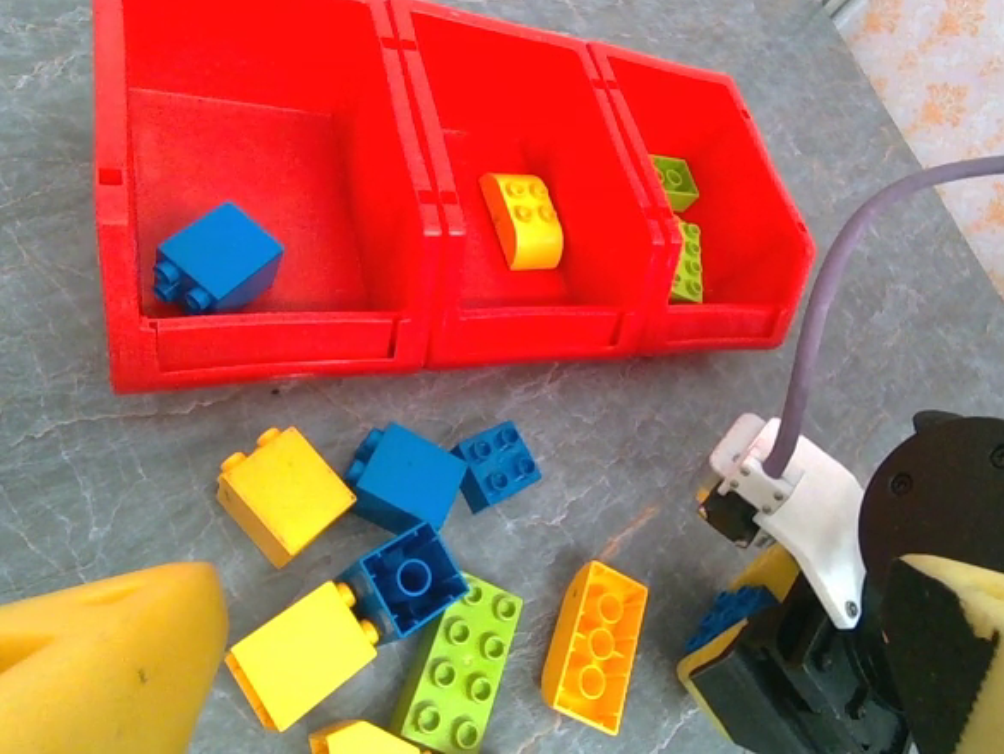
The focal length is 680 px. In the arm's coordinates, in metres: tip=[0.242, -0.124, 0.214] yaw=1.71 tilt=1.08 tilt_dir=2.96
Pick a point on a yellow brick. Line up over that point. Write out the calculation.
Yellow brick: at (314, 646)
Spot straight below the gripper: (297, 683)
Gap right in the picture ≈ 0.004 m
Gap up in the picture ≈ 0.012 m
Picture right, in the arm's axes = (cos(yaw), sin(yaw)) = (cos(1.71), sin(1.71)) = (-0.139, 0.990)
Picture up, in the arm's axes = (-sin(yaw), cos(yaw)) = (-0.990, -0.139)
Move = gap right * picture right + gap up * picture up = 0.004 * (-0.139, 0.990) + 0.012 * (-0.990, -0.139) = (-0.012, 0.002) m
Goal = tip + move = (0.242, -0.124) + (-0.012, 0.002) = (0.230, -0.122) m
Distance to move = sqrt((-0.012)^2 + 0.002^2) = 0.012 m
Already lined up (within 0.02 m)? 0.012 < 0.02, so yes
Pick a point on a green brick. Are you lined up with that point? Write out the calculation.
Green brick: at (442, 710)
Spot straight below the gripper: (297, 683)
Gap right in the picture ≈ 0.057 m
Gap up in the picture ≈ -0.006 m
Picture right, in the arm's axes = (cos(yaw), sin(yaw)) = (cos(1.71), sin(1.71)) = (-0.139, 0.990)
Picture up, in the arm's axes = (-sin(yaw), cos(yaw)) = (-0.990, -0.139)
Move = gap right * picture right + gap up * picture up = 0.057 * (-0.139, 0.990) + (-0.006) * (-0.990, -0.139) = (-0.002, 0.057) m
Goal = tip + move = (0.242, -0.124) + (-0.002, 0.057) = (0.240, -0.067) m
Distance to move = sqrt((-0.002)^2 + 0.057^2) = 0.057 m
Lined up (within 0.02 m)? 0.057 >= 0.02, so no
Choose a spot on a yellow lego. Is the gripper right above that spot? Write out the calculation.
Yellow lego: at (283, 496)
Spot straight below the gripper: (297, 683)
Gap right in the picture ≈ -0.017 m
Gap up in the picture ≈ 0.062 m
Picture right, in the arm's axes = (cos(yaw), sin(yaw)) = (cos(1.71), sin(1.71)) = (-0.139, 0.990)
Picture up, in the arm's axes = (-sin(yaw), cos(yaw)) = (-0.990, -0.139)
Move = gap right * picture right + gap up * picture up = -0.017 * (-0.139, 0.990) + 0.062 * (-0.990, -0.139) = (-0.059, -0.025) m
Goal = tip + move = (0.242, -0.124) + (-0.059, -0.025) = (0.183, -0.149) m
Distance to move = sqrt((-0.059)^2 + (-0.025)^2) = 0.064 m
Lined up (within 0.02 m)? 0.064 >= 0.02, so no
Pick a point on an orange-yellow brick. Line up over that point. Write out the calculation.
Orange-yellow brick: at (591, 652)
Spot straight below the gripper: (297, 683)
Gap right in the picture ≈ 0.120 m
Gap up in the picture ≈ 0.016 m
Picture right, in the arm's axes = (cos(yaw), sin(yaw)) = (cos(1.71), sin(1.71)) = (-0.139, 0.990)
Picture up, in the arm's axes = (-sin(yaw), cos(yaw)) = (-0.990, -0.139)
Move = gap right * picture right + gap up * picture up = 0.120 * (-0.139, 0.990) + 0.016 * (-0.990, -0.139) = (-0.033, 0.117) m
Goal = tip + move = (0.242, -0.124) + (-0.033, 0.117) = (0.209, -0.007) m
Distance to move = sqrt((-0.033)^2 + 0.117^2) = 0.122 m
Already lined up (within 0.02 m)? 0.122 >= 0.02, so no
